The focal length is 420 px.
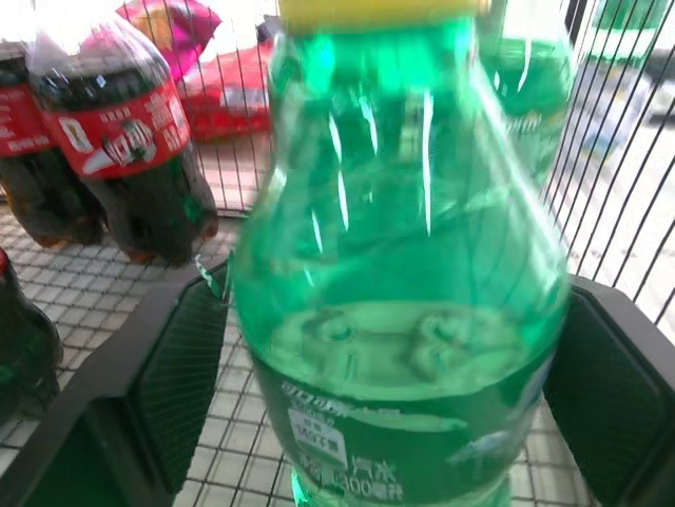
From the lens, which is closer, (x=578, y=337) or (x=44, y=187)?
(x=578, y=337)

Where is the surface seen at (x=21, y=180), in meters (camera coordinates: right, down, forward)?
(-0.176, -0.041, 0.231)

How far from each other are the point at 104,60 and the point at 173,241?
0.327ft

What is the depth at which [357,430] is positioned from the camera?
0.064 m

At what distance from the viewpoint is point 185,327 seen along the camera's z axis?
0.227 feet

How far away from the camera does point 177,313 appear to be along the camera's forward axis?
0.224ft

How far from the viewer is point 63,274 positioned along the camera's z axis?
27.5cm

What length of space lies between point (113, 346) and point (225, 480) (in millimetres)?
127

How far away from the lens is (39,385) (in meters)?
0.176

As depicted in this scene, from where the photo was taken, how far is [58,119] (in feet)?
0.627

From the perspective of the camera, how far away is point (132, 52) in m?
0.198

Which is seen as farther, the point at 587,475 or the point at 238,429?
the point at 238,429

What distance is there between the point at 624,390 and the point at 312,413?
48 millimetres

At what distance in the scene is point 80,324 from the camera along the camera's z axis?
23.6 cm

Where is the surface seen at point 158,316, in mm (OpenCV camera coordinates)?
(-28, 10, 67)

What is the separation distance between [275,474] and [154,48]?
212 millimetres

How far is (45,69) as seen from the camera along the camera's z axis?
189 millimetres

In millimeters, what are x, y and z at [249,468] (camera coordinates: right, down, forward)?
(-34, 86, 166)

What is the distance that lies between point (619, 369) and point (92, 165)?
0.222m

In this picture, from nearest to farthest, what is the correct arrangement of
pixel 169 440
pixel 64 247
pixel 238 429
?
pixel 169 440, pixel 238 429, pixel 64 247

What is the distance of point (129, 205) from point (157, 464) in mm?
192

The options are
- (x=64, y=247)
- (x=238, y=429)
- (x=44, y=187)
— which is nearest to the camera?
(x=238, y=429)

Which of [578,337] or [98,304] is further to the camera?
[98,304]
